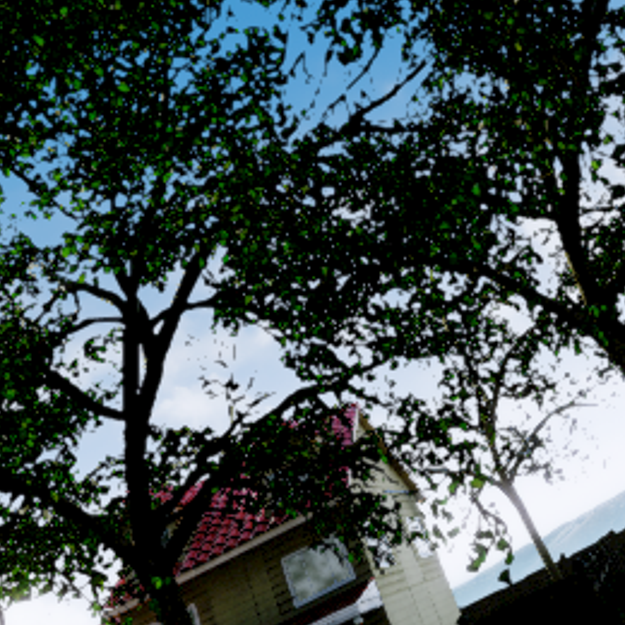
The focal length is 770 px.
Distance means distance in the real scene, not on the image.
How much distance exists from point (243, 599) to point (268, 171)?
18027mm

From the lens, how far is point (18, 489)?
44.9 ft

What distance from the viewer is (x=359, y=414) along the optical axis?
29.6 meters

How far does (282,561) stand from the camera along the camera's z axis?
82.4 ft

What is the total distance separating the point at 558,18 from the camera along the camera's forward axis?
5.38 metres

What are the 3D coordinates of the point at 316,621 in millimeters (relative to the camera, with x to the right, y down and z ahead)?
(297, 7791, 22291)

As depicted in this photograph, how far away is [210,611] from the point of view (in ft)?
84.3

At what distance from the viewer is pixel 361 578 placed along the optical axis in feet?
79.0

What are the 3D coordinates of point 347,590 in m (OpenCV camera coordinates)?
(1.21, 7.66, 24.14)

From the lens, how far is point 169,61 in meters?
10.9

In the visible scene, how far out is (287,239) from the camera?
1025 centimetres

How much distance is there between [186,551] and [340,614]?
6.47m

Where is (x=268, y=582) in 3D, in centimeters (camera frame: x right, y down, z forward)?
(-110, 767, 2515)

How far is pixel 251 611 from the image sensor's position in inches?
992
